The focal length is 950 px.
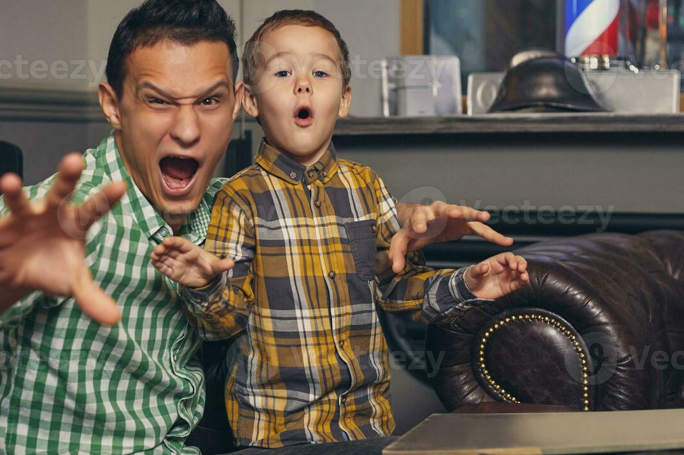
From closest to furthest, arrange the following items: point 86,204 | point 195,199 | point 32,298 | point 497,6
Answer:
point 86,204 < point 32,298 < point 195,199 < point 497,6

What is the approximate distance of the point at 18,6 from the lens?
2.59 m

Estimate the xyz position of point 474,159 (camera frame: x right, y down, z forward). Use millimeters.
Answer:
(398, -205, 2864)

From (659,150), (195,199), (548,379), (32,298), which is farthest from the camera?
(659,150)

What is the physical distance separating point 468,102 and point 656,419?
73.3 inches

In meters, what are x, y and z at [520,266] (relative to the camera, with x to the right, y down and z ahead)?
(0.24, 0.05, 1.31)

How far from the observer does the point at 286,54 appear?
55.7 inches

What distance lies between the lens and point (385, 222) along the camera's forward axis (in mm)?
1483

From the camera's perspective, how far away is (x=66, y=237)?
0.84 meters

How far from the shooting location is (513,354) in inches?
66.0

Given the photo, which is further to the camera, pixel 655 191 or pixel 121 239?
pixel 655 191

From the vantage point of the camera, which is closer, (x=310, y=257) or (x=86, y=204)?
(x=86, y=204)

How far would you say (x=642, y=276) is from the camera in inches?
78.3

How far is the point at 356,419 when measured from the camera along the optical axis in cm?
139

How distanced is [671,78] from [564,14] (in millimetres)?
541

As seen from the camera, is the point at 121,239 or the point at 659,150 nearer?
the point at 121,239

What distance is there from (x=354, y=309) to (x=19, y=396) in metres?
0.50

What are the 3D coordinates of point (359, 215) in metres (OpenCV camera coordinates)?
(0.03, -0.02, 1.46)

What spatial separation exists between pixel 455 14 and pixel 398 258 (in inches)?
83.4

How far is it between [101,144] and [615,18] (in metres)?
2.07

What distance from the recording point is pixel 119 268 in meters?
1.19

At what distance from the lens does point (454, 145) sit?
2881 mm

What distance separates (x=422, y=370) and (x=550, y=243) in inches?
37.5
